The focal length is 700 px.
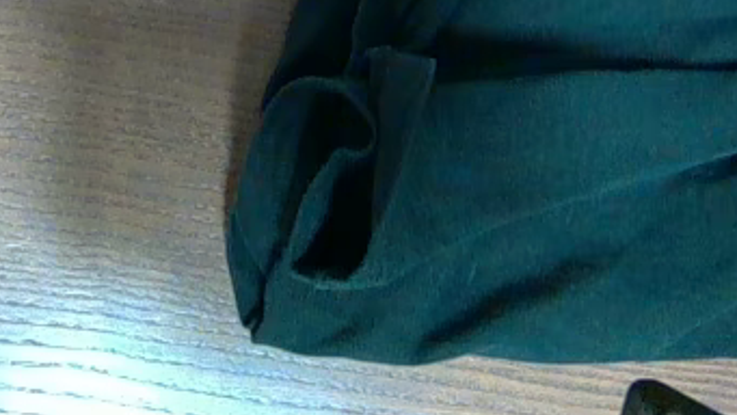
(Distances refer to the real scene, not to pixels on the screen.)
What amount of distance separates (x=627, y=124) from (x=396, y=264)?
8.9cm

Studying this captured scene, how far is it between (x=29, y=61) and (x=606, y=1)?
0.598 ft

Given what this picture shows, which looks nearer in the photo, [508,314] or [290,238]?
[290,238]

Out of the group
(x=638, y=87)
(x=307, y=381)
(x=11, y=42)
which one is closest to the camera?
(x=11, y=42)

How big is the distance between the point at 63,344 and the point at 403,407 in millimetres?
105

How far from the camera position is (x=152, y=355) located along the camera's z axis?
0.204 m

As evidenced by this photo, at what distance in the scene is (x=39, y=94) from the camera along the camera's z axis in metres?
0.193

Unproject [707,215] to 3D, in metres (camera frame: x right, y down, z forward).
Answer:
(0.109, 0.002, 0.246)

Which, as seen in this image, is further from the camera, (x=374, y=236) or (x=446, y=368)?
(x=446, y=368)

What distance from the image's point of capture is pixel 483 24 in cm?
22.6

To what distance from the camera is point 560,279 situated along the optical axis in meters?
0.232

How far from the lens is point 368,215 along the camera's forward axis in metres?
0.207

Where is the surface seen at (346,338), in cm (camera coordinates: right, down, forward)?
(-0.7, 3.9, 21.5)

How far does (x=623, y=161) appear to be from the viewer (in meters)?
0.234

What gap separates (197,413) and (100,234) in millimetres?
61

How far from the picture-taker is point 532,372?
0.771ft

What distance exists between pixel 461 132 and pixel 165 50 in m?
0.094

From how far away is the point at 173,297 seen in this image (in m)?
0.205

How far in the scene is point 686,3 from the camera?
0.801 ft

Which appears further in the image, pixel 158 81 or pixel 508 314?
pixel 508 314

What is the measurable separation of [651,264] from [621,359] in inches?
1.26

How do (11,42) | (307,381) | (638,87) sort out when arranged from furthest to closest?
(638,87) > (307,381) > (11,42)

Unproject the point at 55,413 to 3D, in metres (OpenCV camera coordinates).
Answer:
(-0.091, 0.060, 0.197)
